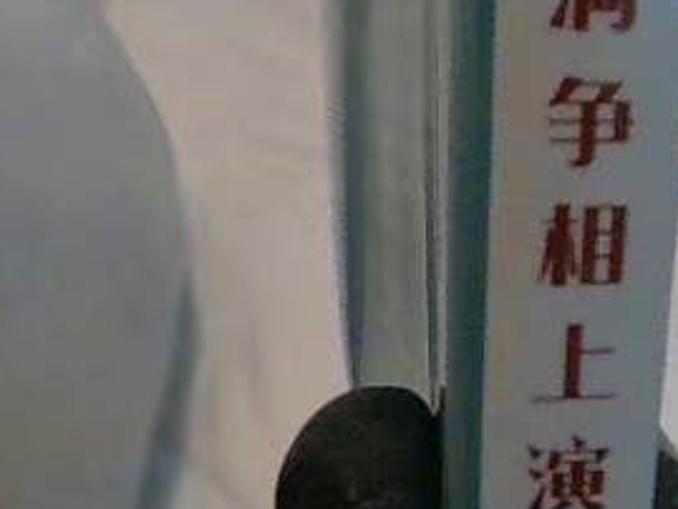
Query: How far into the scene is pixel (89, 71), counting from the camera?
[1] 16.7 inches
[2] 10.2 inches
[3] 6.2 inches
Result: 1
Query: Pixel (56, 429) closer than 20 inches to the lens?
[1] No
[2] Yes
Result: 2
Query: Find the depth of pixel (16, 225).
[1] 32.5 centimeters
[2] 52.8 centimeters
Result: 1
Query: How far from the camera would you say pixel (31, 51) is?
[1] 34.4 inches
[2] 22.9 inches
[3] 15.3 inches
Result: 3
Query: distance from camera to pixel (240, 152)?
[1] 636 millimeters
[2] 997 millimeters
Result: 1
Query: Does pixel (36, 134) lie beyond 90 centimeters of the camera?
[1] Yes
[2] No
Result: 2
